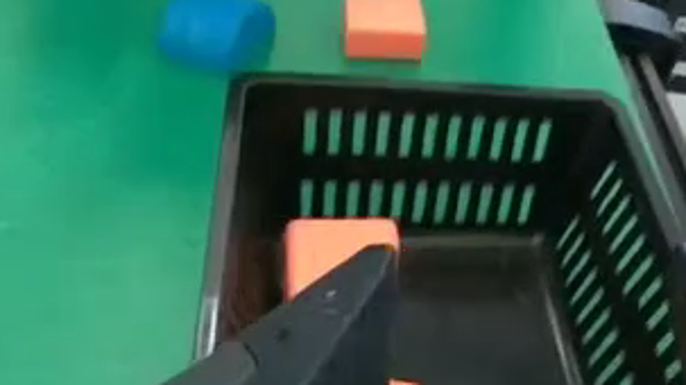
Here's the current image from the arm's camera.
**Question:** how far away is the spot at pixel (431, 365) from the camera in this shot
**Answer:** approximately 20.5 centimeters

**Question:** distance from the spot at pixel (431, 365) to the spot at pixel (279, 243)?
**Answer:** approximately 5.4 centimeters

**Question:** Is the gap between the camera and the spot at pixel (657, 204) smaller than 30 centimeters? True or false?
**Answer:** true

